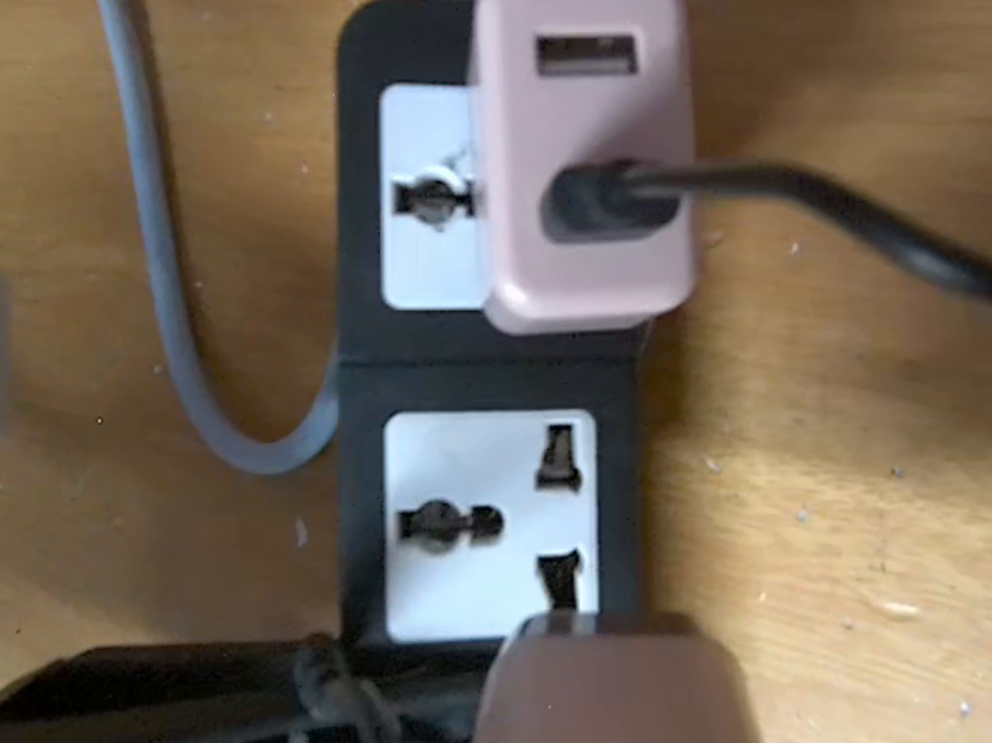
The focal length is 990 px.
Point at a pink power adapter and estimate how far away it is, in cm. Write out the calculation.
Location: (573, 27)
Endpoints: (476, 151), (692, 139)
Span in pixels = √((692 − 476)² + (151 − 139)²) = 216 px
Actual span ≈ 2.6 cm
Distance from the camera = focal length × actual span / span in pixels = 990 × 2.6 / 216 = 11.9 cm
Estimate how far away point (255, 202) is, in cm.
24.2
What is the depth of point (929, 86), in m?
0.164
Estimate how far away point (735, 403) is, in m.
0.180
